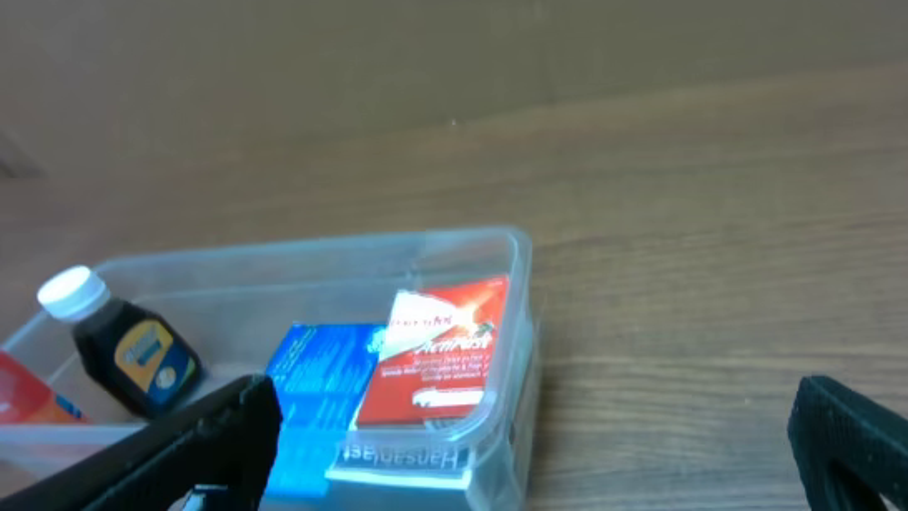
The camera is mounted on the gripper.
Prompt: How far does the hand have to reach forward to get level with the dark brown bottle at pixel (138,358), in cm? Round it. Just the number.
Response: 21

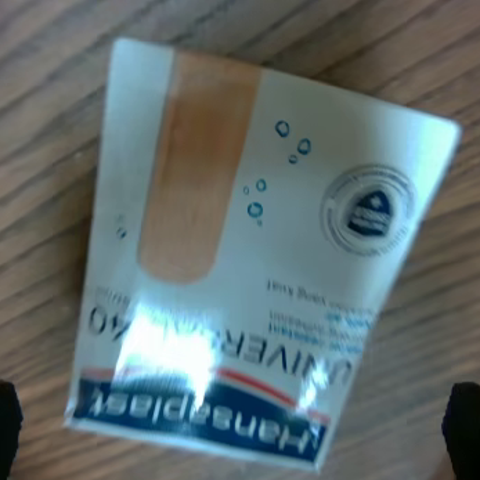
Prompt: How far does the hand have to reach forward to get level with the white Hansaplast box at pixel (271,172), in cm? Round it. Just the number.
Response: 3

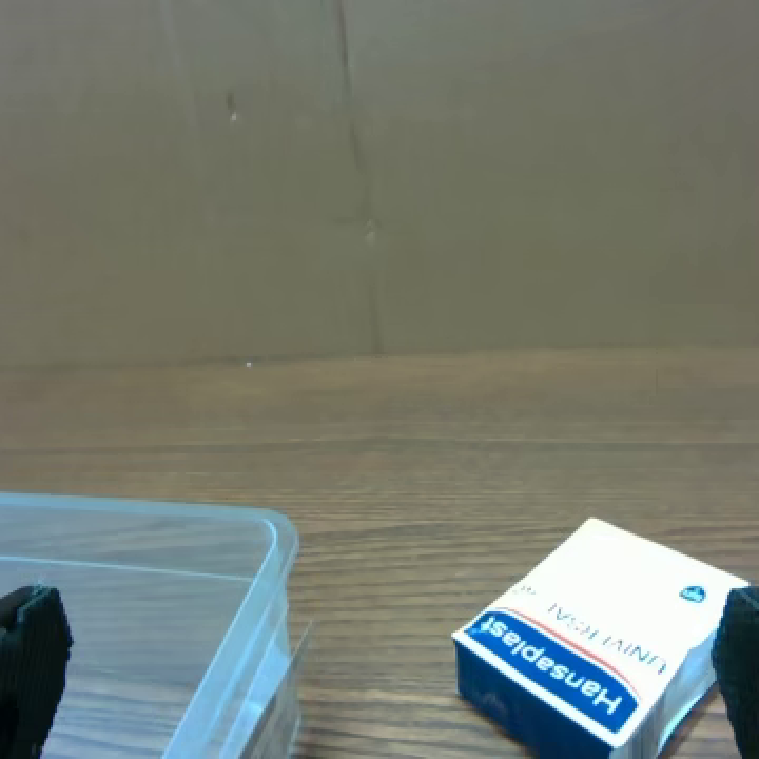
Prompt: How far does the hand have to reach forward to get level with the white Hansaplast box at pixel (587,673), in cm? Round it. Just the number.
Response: 12

